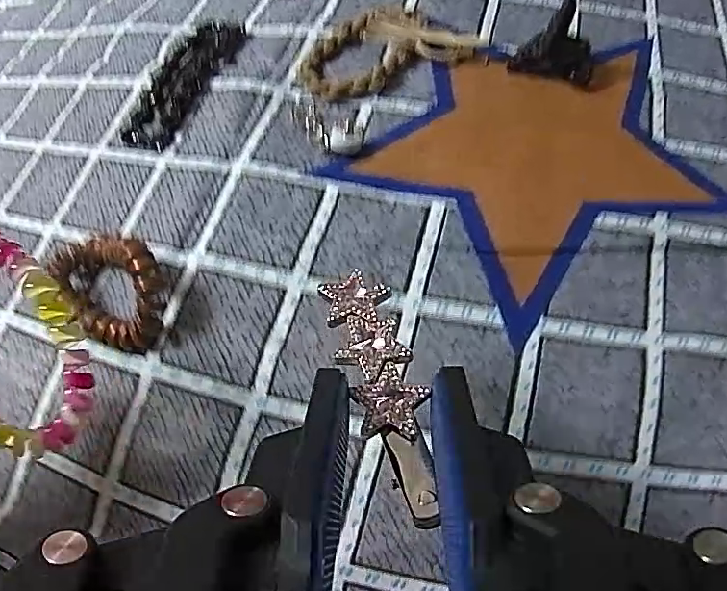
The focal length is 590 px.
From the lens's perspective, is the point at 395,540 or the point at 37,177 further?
the point at 37,177

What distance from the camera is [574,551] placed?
6.5 centimetres

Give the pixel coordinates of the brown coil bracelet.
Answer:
(111, 291)

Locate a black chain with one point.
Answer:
(181, 84)

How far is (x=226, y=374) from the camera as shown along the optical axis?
187 mm

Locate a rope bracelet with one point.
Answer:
(373,55)

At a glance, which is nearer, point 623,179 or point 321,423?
point 321,423

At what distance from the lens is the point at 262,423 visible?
17.8cm

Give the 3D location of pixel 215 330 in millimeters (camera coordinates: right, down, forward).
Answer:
(-49, 12, 195)

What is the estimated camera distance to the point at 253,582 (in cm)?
6.7

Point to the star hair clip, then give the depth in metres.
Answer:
(378,353), 0.136 metres

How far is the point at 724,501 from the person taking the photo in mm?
144

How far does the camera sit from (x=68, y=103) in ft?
0.875

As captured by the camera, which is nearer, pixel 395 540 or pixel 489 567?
pixel 489 567

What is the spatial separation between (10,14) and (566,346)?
41.1cm

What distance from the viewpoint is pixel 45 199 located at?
23.7cm

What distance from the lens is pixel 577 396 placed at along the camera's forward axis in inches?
6.56

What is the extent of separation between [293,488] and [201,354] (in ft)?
0.390

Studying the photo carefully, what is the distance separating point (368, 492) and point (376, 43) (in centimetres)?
19.1

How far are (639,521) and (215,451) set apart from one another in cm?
12.8

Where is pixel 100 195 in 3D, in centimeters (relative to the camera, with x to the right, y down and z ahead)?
(-11.2, -4.0, 23.2)
